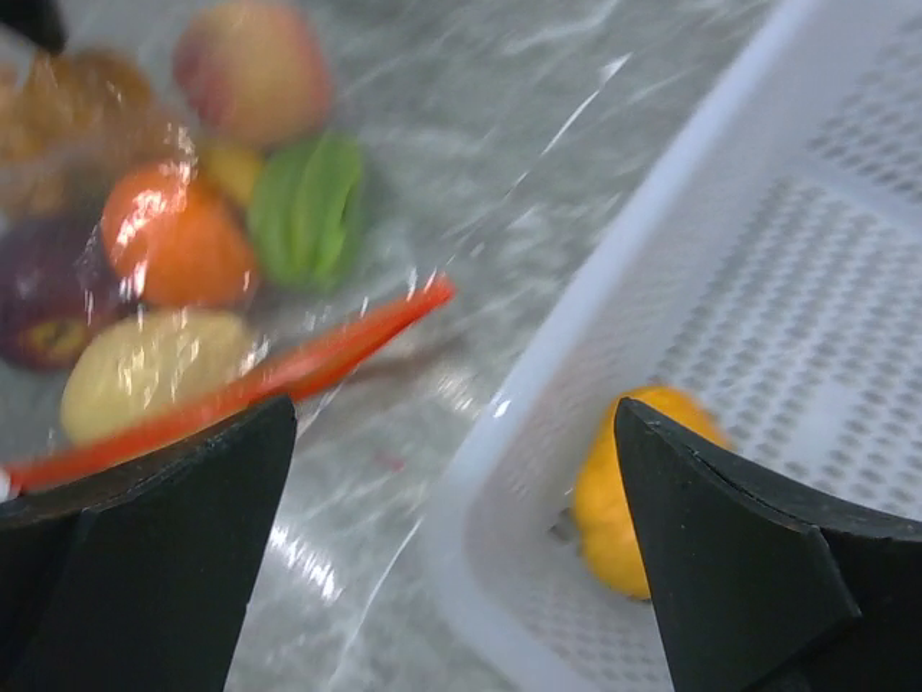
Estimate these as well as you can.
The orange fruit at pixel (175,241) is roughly 61 millimeters across.
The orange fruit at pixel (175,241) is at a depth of 277 millimeters.
